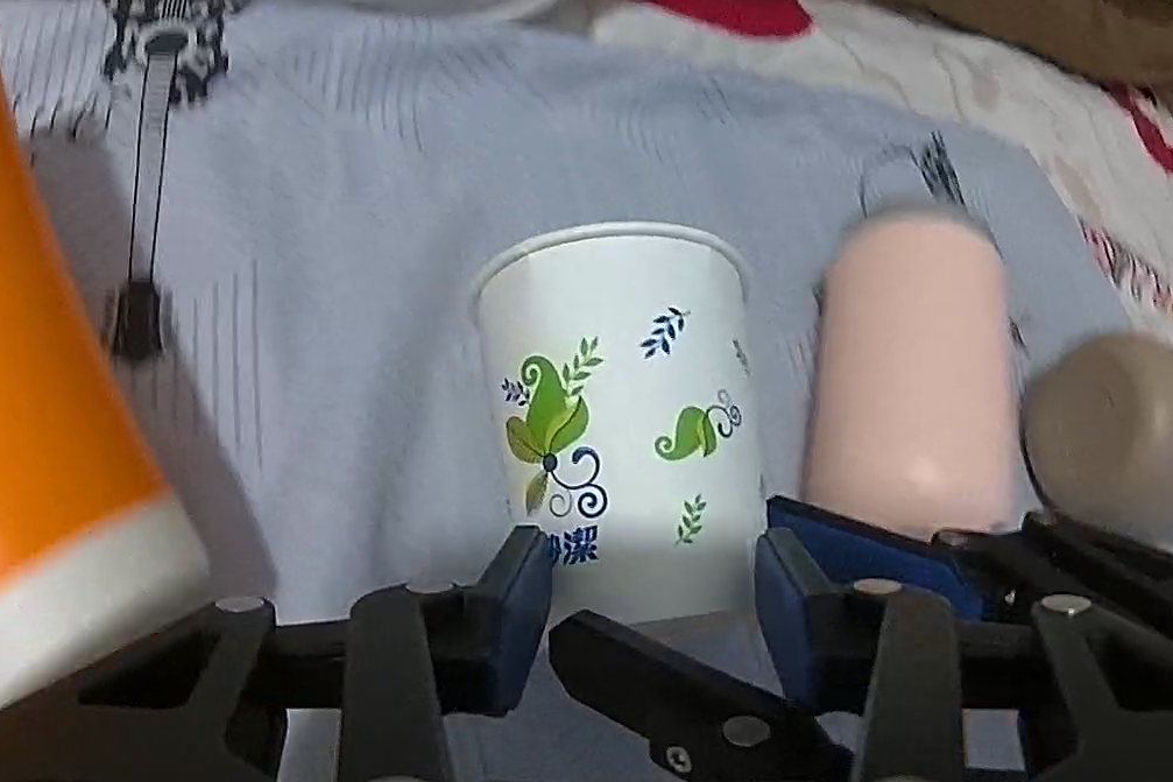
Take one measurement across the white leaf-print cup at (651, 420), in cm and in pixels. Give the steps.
Actual size ≈ 5.0 cm
Opposite edges: (496, 433), (755, 412)
Size in pixels = sqrt((755 - 496)^2 + (433 - 412)^2) = 260 px
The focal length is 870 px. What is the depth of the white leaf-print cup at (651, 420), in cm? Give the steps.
Distance from the camera = focal length * actual size / size in pixels = 870 * 5.0 / 260 = 16.7 cm
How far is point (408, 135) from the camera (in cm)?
24.8
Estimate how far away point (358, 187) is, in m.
0.231
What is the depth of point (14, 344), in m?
0.112
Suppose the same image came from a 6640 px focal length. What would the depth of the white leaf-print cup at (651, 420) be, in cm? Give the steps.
Distance from the camera = focal length * actual size / size in pixels = 6640 * 5.0 / 260 = 127.7 cm
